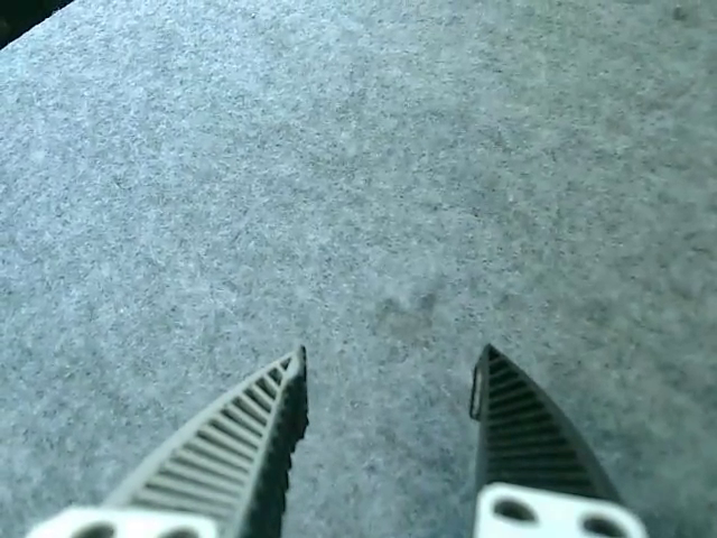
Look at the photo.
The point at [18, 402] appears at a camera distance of 201 mm.
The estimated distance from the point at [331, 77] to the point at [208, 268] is 108 mm.
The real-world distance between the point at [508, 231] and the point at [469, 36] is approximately 102 mm.
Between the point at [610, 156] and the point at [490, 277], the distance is 67 mm.
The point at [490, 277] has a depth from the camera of 182 mm.
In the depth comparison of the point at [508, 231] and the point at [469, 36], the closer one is the point at [508, 231].
